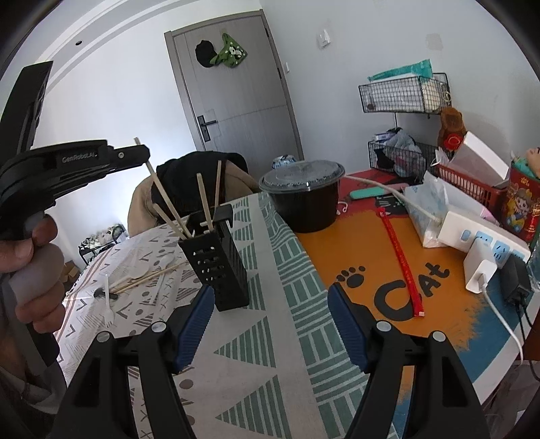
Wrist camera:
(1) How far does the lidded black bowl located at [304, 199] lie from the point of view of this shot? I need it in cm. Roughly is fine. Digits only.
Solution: 35
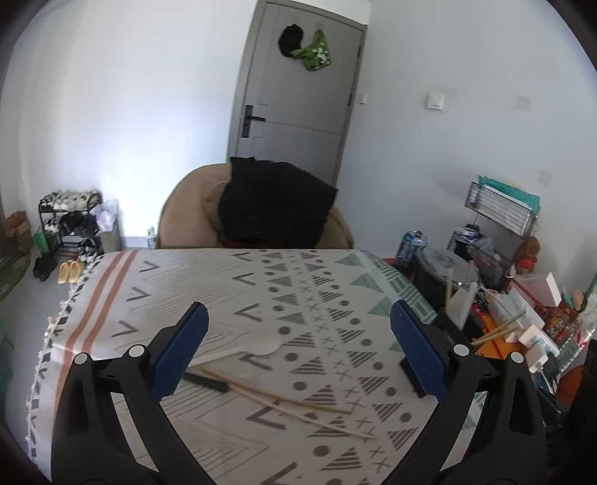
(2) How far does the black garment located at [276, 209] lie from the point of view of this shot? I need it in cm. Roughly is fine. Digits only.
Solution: 56
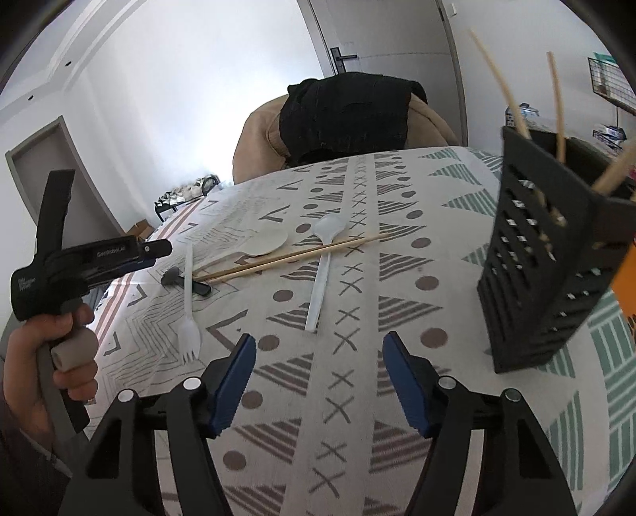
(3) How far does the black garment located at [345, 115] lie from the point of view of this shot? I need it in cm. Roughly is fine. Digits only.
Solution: 42
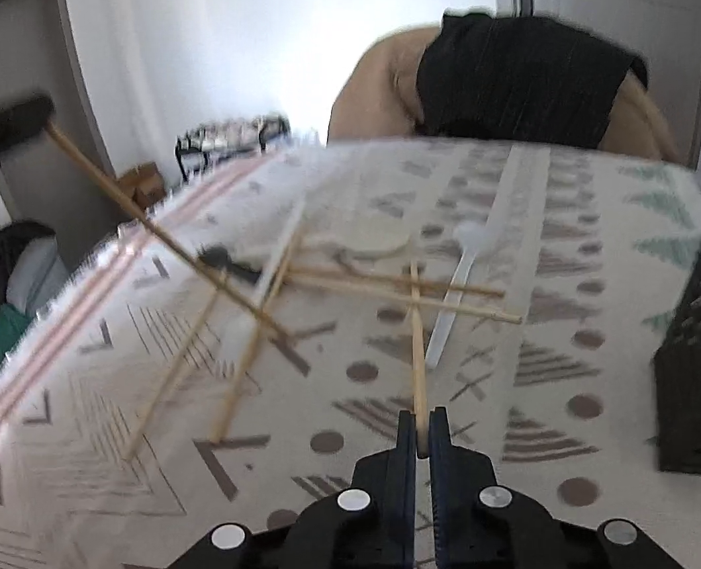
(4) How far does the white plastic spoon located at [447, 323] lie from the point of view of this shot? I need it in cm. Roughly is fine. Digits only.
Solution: 24
